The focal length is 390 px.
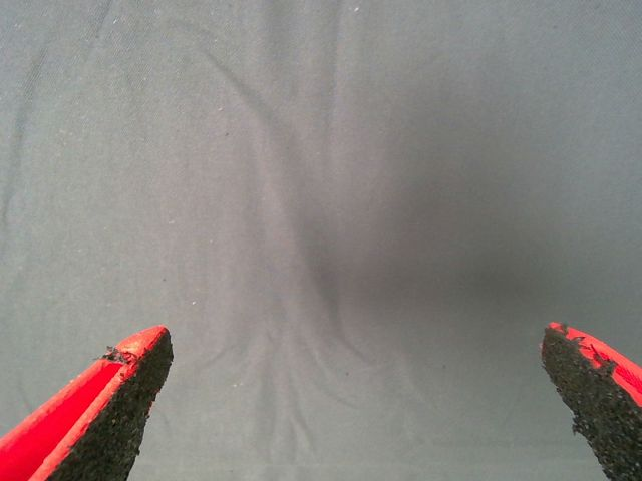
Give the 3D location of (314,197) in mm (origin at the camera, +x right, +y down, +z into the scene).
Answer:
(-7, -20, 206)

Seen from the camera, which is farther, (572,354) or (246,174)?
(246,174)

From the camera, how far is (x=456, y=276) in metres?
0.226

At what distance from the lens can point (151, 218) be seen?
0.203 meters

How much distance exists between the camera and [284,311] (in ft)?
0.744

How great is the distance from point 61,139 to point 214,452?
0.704ft

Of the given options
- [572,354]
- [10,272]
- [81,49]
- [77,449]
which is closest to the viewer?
[77,449]

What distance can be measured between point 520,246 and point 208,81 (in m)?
0.191

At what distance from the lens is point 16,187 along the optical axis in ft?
0.633

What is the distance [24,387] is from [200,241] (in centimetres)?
14.7

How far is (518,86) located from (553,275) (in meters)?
0.113

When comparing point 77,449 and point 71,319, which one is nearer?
point 77,449

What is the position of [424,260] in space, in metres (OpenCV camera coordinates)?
(0.056, 0.014, 0.222)

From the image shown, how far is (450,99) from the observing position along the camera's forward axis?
0.194m

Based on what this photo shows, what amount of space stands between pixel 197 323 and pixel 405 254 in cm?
12.8

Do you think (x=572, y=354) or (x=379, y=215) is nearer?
(x=572, y=354)

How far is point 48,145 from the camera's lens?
0.188m

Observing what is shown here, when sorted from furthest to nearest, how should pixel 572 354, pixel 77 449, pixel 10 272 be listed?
pixel 10 272 > pixel 572 354 > pixel 77 449

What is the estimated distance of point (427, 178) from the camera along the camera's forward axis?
0.207m

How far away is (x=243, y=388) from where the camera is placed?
24.3 centimetres

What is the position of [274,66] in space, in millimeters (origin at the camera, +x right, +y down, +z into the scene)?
(-25, -81, 184)

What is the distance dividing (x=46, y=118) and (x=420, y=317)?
0.739ft

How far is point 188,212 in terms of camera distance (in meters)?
0.204
